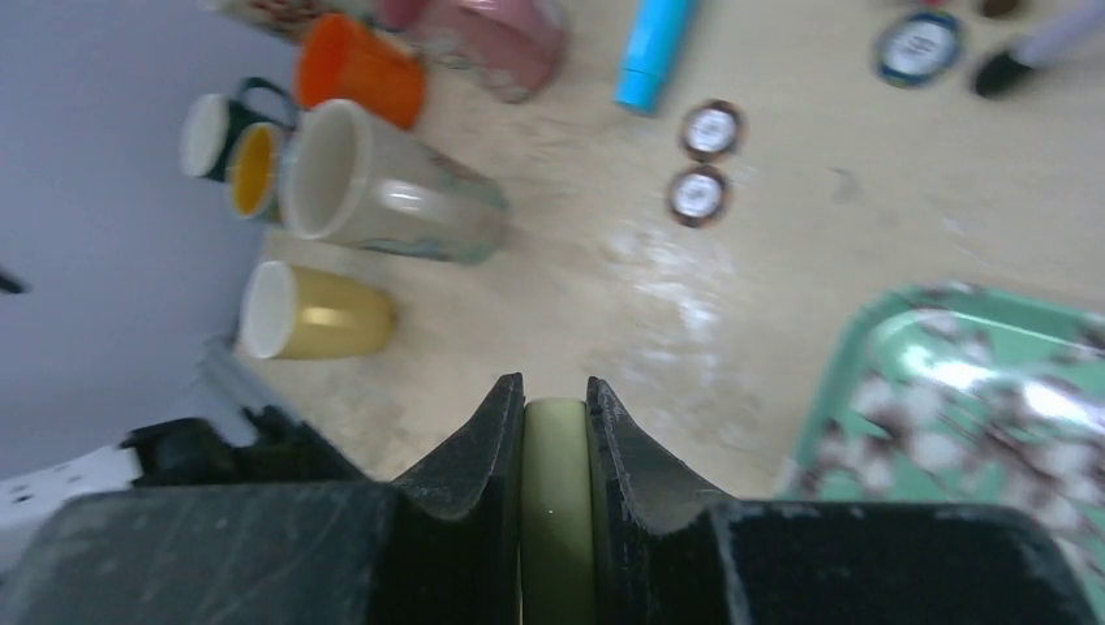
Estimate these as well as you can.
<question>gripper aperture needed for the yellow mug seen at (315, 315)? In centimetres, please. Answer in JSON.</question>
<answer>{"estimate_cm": 7.2}</answer>
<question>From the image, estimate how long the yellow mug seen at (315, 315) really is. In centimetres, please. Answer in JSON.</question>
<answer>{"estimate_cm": 12.5}</answer>
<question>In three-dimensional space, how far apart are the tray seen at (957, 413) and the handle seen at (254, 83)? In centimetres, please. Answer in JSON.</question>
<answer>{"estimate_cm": 62.5}</answer>
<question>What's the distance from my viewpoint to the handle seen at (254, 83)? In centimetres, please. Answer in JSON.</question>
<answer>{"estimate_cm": 54.6}</answer>
